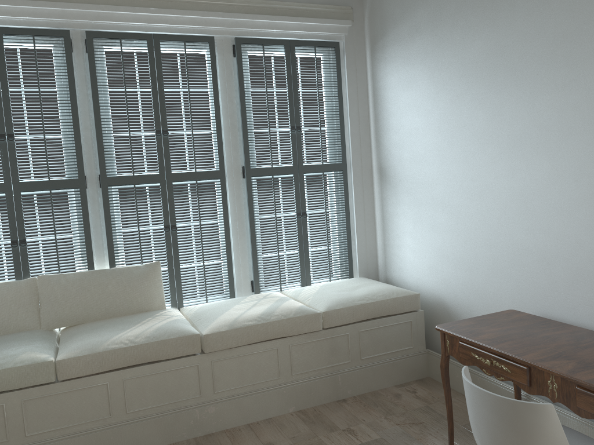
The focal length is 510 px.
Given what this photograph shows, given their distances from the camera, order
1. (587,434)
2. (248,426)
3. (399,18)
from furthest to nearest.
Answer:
(399,18) → (248,426) → (587,434)

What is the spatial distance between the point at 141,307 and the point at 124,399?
725 mm

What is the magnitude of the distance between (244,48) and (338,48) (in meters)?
0.76

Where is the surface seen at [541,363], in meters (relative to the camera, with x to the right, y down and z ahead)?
(0.99, 0.57, 2.09)

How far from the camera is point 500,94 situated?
294 centimetres

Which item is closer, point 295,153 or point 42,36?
point 42,36

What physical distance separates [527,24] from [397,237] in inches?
71.1

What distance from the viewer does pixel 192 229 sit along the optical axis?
383 centimetres

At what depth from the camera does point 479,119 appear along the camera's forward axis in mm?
3109

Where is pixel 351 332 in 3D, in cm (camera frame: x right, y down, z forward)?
(36, 73, 342)

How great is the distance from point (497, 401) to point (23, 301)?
111 inches

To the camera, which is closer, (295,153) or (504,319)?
(504,319)

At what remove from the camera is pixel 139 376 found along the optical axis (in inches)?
114

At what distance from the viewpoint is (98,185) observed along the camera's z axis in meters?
3.51

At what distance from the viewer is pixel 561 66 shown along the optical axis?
101 inches

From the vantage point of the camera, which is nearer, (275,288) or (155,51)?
(155,51)

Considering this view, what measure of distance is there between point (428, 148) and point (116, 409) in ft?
8.44

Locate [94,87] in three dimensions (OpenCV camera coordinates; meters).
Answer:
(-1.34, -0.89, 3.41)

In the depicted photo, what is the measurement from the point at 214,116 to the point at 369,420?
2311mm

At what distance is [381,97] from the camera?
4.05 meters

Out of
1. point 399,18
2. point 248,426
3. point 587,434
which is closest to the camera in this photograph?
point 587,434

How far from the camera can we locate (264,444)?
2897 millimetres

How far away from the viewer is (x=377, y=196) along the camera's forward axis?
14.0 ft
